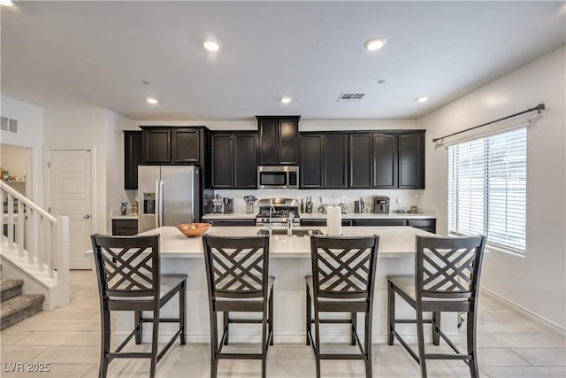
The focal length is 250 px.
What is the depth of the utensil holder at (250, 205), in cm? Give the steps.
Opposite edges: (250, 194), (250, 213)
Real size ≈ 36.1 cm
Apparent size = 213 - 194 = 19 px
Depth = focal length * real size / apparent size = 250 * 36.1 / 19 = 475.0 cm
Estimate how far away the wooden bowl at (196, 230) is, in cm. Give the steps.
Opposite edges: (177, 228), (211, 226)
Real size ≈ 33.7 cm
Apparent size = sqrt((211 - 177)^2 + (228 - 226)^2) = 34 px
Depth = focal length * real size / apparent size = 250 * 33.7 / 34 = 247.8 cm
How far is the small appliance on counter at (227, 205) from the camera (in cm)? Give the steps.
Opposite edges: (228, 197), (228, 213)
Real size ≈ 32.1 cm
Apparent size = 213 - 197 = 16 px
Depth = focal length * real size / apparent size = 250 * 32.1 / 16 = 501.6 cm
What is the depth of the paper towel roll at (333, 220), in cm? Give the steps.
Opposite edges: (333, 205), (333, 236)
Real size ≈ 27.2 cm
Apparent size = 236 - 205 = 31 px
Depth = focal length * real size / apparent size = 250 * 27.2 / 31 = 219.4 cm
